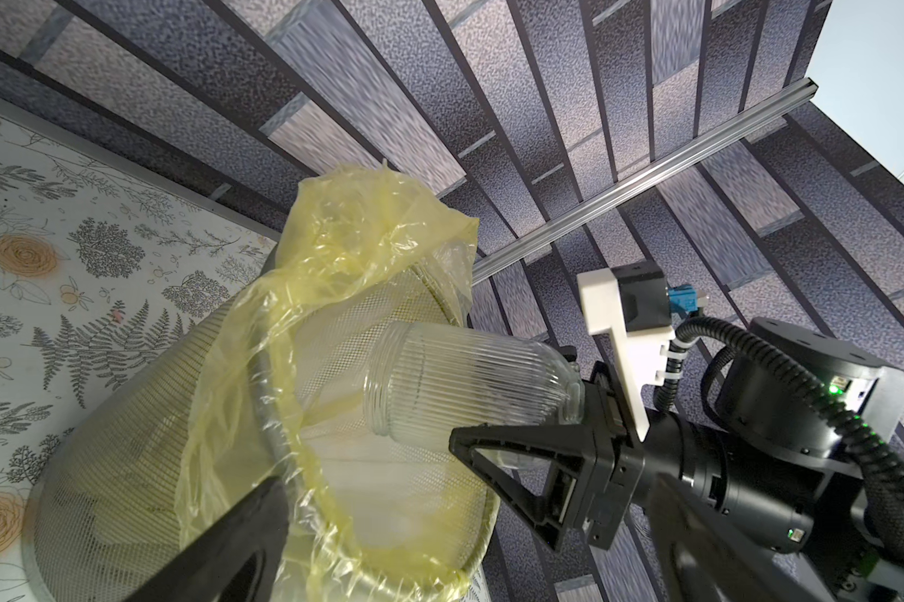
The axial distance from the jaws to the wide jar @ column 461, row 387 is 118 mm.
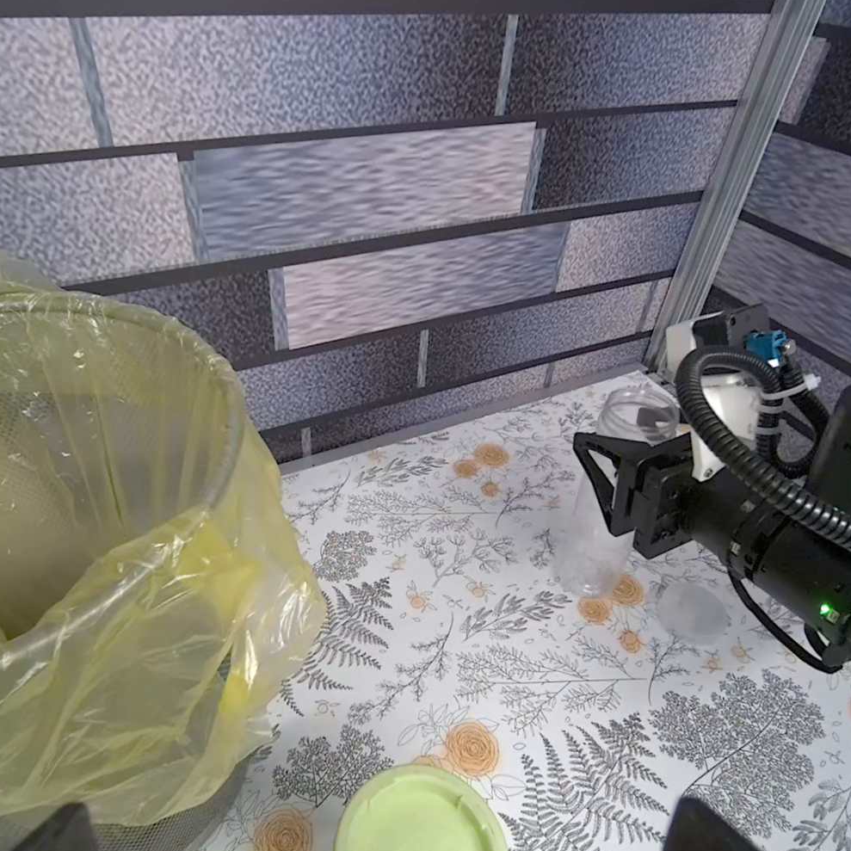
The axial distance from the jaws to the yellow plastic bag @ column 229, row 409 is 184 mm.
